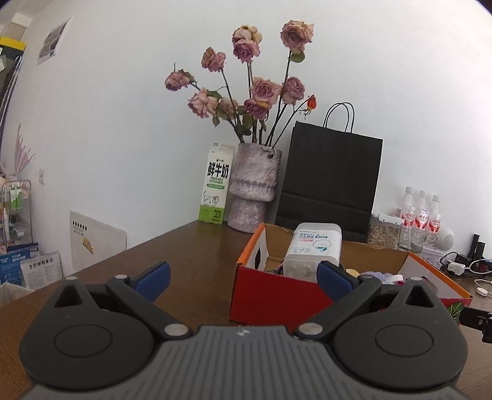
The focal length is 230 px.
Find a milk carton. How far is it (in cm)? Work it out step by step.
Location: (217, 185)
Opposite edges: (204, 181), (228, 185)
Size in pixels = √((228 - 204)² + (185 - 181)²) = 24 px
Physical size ≈ 7.1 cm
Depth = focal length × physical size / size in pixels = 230 × 7.1 / 24 = 68.0 cm
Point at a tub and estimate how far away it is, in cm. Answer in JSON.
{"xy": [313, 251], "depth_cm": 24.3}
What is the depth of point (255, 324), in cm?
22.4
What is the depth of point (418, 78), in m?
0.551
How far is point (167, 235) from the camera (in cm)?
48.0
